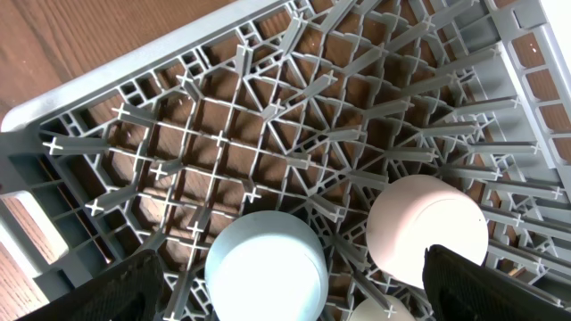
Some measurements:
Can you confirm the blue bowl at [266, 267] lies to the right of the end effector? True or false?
False
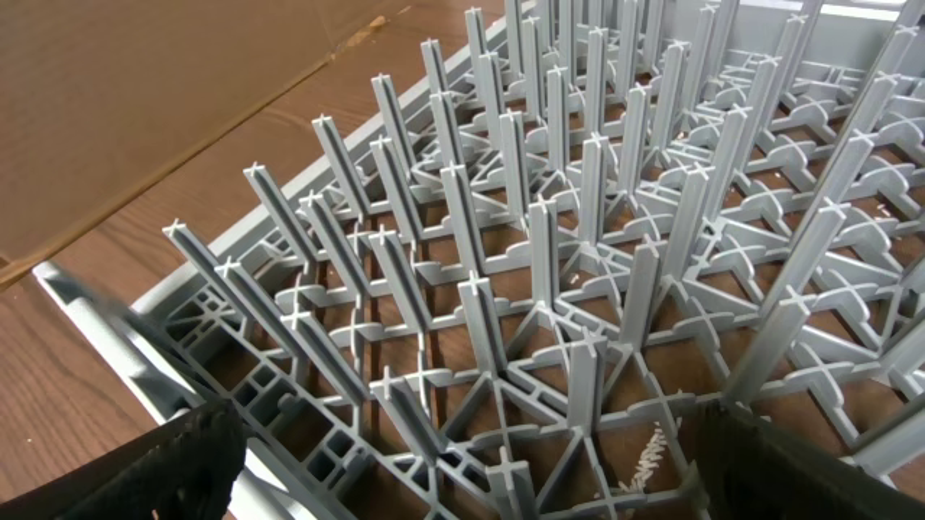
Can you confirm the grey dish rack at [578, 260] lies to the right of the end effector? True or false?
True
